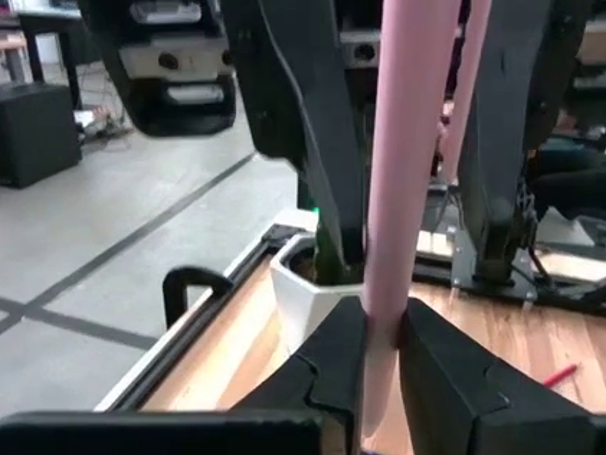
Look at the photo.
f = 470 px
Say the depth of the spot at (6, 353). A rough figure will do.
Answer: Its depth is about 183 cm.
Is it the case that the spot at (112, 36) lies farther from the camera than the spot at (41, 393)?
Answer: No
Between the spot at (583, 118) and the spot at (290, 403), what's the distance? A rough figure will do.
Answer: Just about 13 cm.
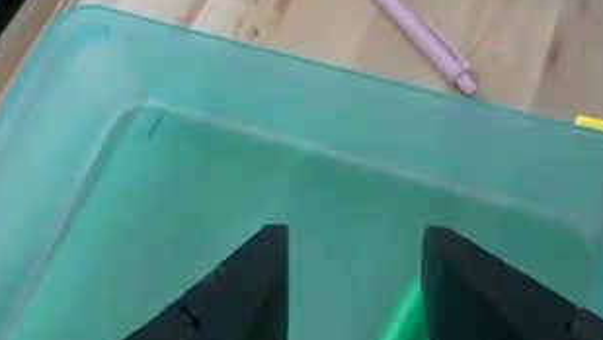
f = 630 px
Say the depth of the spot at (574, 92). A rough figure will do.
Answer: Its depth is about 31 cm.
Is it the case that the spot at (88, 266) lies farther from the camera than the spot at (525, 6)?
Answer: No
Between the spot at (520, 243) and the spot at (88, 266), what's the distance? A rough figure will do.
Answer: Just about 19 cm.
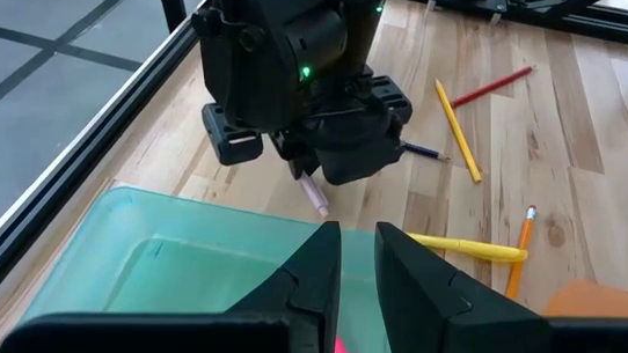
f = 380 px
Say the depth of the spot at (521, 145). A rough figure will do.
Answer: Its depth is about 44 cm.
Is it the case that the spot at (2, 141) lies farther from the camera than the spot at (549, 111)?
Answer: Yes
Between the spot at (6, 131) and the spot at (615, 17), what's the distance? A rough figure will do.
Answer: Just about 198 cm.
